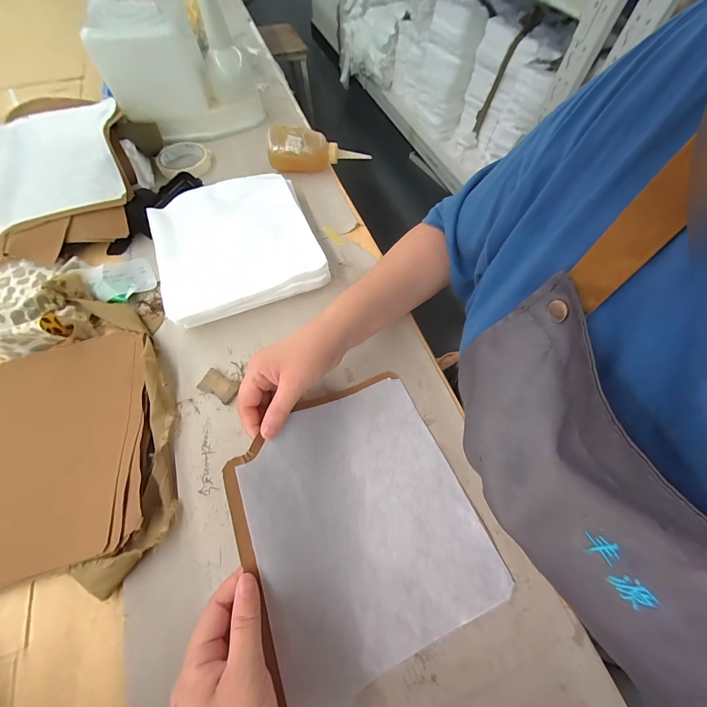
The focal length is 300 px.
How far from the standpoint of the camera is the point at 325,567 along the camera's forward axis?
0.266 m

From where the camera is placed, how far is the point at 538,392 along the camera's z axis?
0.215 metres

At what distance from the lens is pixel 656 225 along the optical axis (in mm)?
159

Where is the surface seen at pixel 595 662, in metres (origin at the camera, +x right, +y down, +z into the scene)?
(0.201, 0.257, 0.248)

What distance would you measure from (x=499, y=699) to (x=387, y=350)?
0.324 metres

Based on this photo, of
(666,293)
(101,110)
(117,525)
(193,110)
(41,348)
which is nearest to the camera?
(666,293)

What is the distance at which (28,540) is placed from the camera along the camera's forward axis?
0.284 metres

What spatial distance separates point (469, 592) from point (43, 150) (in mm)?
797

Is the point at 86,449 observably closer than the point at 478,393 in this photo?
No

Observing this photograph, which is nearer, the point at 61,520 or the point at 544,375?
the point at 544,375

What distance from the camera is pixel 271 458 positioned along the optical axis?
276 mm

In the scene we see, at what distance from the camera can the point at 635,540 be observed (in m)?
0.164

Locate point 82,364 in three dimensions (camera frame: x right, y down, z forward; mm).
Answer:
(-337, 14, 370)

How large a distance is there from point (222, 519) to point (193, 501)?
0.036m

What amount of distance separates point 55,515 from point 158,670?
17.6 centimetres

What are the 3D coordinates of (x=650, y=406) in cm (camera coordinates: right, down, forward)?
(16.8, 3.0, 16.8)

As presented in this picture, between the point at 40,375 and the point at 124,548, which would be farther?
the point at 40,375

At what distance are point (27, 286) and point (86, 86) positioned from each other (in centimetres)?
60.8

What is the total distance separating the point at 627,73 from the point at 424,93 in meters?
1.808

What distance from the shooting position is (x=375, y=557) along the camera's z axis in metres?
0.278

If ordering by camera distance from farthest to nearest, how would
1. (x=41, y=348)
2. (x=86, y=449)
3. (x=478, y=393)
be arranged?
(x=41, y=348)
(x=86, y=449)
(x=478, y=393)

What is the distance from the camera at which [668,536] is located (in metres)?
0.153

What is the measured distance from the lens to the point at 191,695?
7.09 inches
